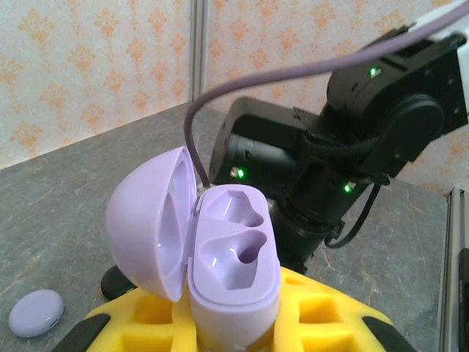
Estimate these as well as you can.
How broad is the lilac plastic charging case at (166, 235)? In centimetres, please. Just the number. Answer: 4.3
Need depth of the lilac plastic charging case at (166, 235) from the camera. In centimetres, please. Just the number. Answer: 6.5
